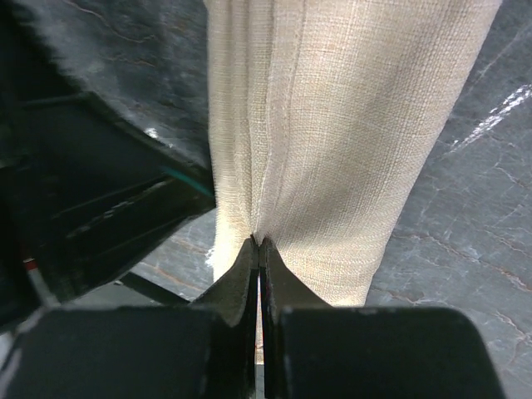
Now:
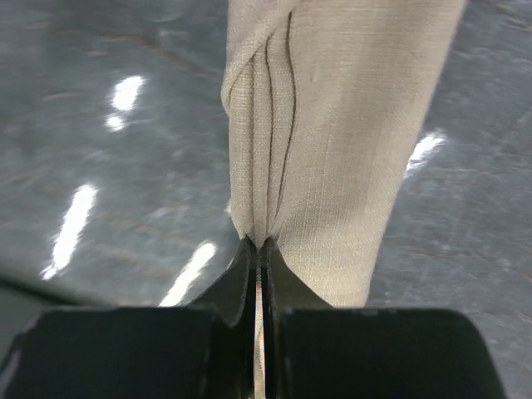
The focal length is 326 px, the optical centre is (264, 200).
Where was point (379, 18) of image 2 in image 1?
out of view
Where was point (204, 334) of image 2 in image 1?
on the gripper
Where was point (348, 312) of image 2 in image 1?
on the gripper
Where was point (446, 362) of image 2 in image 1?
on the gripper
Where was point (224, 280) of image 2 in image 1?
on the gripper
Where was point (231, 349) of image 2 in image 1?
on the gripper
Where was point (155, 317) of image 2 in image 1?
on the gripper
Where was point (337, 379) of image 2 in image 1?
on the gripper
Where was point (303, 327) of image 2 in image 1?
on the gripper
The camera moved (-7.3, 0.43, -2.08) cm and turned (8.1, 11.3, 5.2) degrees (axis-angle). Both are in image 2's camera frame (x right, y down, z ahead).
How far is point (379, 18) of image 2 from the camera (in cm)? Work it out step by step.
Same point in image 1: out of view, so can't triangulate
Depth ≈ 12.7 cm
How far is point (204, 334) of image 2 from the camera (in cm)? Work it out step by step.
Same point in image 1: it moves with the camera, so can't triangulate
Depth ≈ 3.4 cm
